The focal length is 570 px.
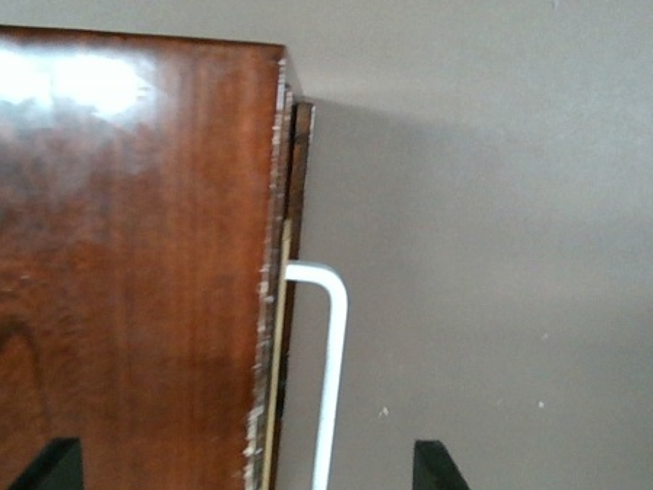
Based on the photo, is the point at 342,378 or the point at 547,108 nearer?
the point at 547,108

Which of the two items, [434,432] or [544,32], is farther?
[434,432]

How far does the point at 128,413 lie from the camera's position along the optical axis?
0.224 metres

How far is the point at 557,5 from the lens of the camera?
40.1cm

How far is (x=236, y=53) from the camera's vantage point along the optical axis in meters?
0.202

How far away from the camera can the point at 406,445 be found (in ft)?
1.490

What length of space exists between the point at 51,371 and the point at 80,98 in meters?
0.110

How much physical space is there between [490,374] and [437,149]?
0.585 feet

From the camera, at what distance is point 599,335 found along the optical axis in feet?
1.442

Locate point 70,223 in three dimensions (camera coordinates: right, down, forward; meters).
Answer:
(-0.099, -0.008, 0.210)

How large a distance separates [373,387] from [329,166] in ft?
0.577

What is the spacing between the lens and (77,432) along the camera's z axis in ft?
0.738

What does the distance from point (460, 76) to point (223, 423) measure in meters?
0.298

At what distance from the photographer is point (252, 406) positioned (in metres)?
0.224

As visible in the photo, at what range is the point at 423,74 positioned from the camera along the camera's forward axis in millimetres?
408

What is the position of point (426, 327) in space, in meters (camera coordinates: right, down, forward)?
(0.076, 0.064, 0.438)

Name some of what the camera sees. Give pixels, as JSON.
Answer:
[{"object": "white bar handle", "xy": [332, 381]}]

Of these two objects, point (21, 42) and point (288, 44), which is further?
point (288, 44)
